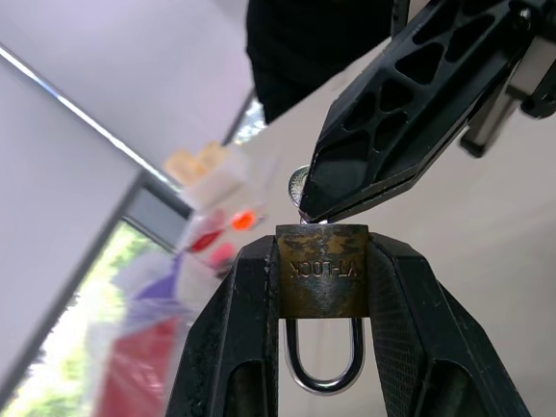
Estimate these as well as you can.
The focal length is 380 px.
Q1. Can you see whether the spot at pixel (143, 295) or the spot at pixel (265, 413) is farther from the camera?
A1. the spot at pixel (143, 295)

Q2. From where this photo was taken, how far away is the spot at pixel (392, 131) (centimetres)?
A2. 9.2 centimeters

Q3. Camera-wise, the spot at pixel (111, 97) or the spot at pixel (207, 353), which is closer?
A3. the spot at pixel (207, 353)

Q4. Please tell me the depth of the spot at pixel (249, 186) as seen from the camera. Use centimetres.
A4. 65.0 centimeters

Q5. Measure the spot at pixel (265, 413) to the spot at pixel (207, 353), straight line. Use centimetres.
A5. 1.3 centimeters

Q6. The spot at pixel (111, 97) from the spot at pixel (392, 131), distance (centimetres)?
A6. 104.6 centimeters

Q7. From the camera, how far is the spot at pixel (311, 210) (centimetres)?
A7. 10.6 centimeters

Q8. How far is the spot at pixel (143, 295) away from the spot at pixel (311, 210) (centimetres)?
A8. 39.7 centimeters

